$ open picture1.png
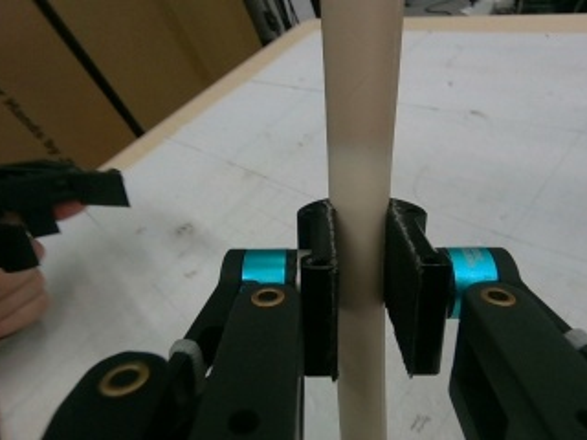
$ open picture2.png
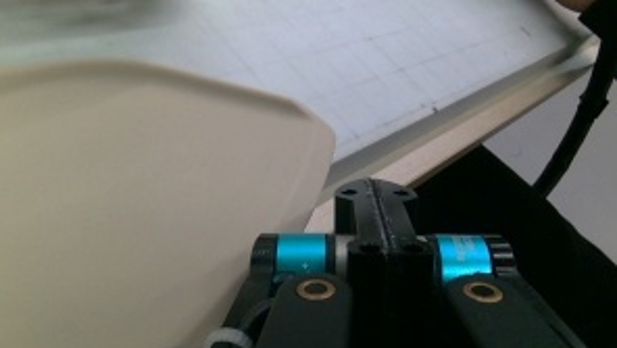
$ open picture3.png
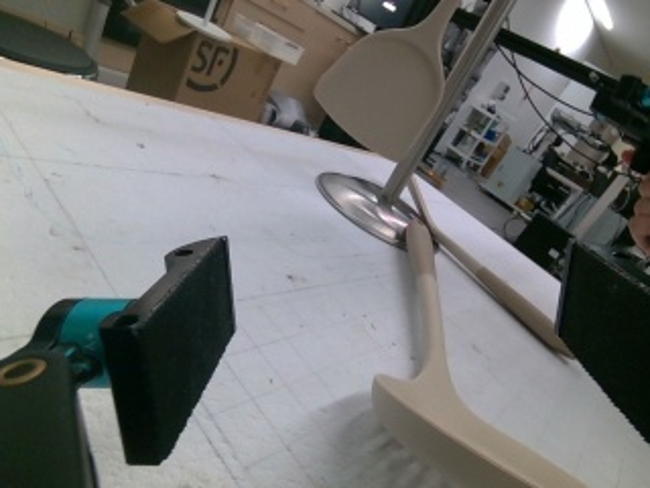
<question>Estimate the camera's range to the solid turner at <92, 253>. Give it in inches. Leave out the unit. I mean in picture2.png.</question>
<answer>4.0</answer>
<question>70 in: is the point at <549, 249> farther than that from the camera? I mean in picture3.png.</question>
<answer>yes</answer>
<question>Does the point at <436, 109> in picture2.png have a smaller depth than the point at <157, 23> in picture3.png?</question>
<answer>yes</answer>
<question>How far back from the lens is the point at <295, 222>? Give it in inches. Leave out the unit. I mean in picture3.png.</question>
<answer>13.6</answer>
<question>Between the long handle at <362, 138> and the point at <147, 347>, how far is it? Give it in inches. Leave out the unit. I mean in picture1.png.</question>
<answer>9.2</answer>
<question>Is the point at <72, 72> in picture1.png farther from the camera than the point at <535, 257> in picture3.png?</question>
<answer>no</answer>
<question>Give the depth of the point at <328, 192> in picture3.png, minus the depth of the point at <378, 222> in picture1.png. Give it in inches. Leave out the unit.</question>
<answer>13.6</answer>
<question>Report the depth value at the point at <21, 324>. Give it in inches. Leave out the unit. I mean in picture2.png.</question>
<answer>3.5</answer>
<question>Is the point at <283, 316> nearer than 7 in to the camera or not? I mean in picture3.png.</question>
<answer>no</answer>
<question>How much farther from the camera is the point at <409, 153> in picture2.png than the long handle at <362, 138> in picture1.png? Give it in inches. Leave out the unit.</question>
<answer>5.2</answer>
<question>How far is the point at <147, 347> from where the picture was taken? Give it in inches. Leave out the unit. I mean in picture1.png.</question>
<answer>10.4</answer>
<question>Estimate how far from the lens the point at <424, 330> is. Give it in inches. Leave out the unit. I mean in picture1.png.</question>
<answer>3.0</answer>
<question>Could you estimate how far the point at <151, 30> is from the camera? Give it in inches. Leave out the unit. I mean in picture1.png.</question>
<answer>66.1</answer>
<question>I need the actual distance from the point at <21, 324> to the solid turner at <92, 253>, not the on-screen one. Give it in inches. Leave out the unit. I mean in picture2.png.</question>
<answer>0.7</answer>
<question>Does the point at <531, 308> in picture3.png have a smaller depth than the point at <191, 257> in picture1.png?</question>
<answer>no</answer>
